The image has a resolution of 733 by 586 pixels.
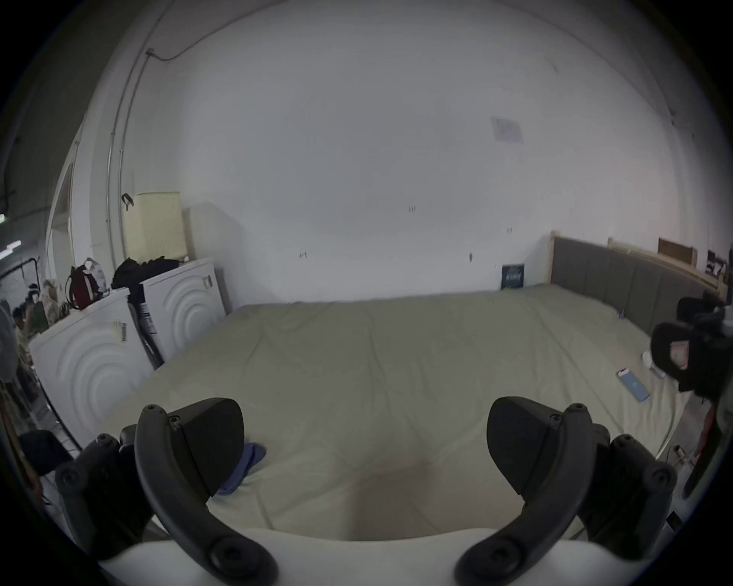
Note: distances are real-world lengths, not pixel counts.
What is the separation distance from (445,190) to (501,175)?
1.295 feet

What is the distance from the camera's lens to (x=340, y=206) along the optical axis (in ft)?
3.729

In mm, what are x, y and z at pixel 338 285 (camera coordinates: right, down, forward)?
(-164, -48, 1265)

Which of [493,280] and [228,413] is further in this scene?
[493,280]

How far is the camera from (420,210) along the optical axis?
3.671 feet

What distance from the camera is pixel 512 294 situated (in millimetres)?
1049

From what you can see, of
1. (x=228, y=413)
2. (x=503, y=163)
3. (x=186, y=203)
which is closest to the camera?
(x=228, y=413)

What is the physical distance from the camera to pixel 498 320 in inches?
30.97

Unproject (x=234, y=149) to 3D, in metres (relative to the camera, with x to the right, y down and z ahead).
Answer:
(-0.860, -0.942, 1.041)

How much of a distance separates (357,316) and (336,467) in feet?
2.293

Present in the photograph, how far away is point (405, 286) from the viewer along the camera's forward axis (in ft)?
4.085

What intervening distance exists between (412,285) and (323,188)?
753 mm

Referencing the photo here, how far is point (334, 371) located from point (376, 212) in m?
0.872

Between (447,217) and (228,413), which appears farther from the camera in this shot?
(447,217)

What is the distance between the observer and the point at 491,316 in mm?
835

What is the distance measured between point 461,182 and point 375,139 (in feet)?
1.768

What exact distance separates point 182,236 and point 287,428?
56.50 inches

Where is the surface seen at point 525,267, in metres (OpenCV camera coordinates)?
(1.035, -0.170, 1.162)

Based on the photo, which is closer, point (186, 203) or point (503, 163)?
point (503, 163)

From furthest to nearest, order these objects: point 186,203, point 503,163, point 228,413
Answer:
point 186,203, point 503,163, point 228,413

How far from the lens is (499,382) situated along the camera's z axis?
18.48 inches

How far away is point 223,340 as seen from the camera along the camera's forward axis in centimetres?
80.5

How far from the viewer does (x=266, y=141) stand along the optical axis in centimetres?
102.8
